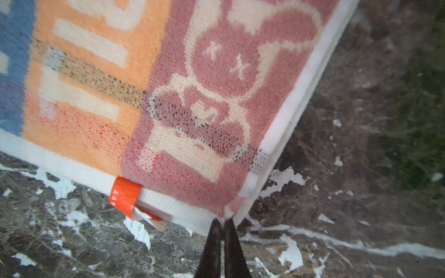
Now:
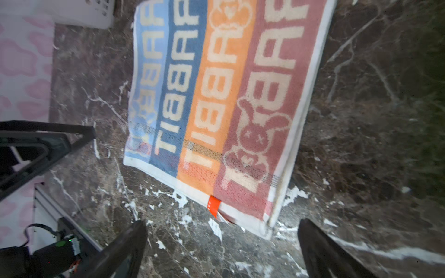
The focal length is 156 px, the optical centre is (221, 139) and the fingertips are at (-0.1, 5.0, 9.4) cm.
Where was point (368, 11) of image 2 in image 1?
out of view
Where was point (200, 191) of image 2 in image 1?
[91, 169]
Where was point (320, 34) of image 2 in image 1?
out of view
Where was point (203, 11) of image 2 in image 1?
out of view
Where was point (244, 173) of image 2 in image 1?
[196, 140]
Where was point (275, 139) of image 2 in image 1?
[277, 70]
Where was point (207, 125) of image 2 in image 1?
[103, 9]
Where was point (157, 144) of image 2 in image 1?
out of view
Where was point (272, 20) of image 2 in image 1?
out of view
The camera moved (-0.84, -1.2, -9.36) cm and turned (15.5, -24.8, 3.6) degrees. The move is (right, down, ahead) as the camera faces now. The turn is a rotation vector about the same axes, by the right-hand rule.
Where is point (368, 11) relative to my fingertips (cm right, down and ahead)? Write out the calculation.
In image 1: out of view, so can't triangulate
Depth ≈ 13.0 cm
Right of the camera ≈ 12.3 cm
Down from the camera ≈ -10.1 cm
From the fingertips = (right, down, depth) - fingertips = (12.3, -10.1, 13.0) - (-0.1, 5.0, 9.4) = (12.4, -15.1, 3.6) cm
Is that point where the fingertips would close? no
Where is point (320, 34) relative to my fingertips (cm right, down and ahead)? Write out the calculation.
In image 1: out of view, so can't triangulate
Depth ≈ 14.0 cm
Right of the camera ≈ 8.9 cm
Down from the camera ≈ -8.9 cm
From the fingertips = (right, down, depth) - fingertips = (8.9, -8.9, 14.0) - (-0.1, 5.0, 9.4) = (9.0, -13.9, 4.6) cm
Is that point where the fingertips would close? no
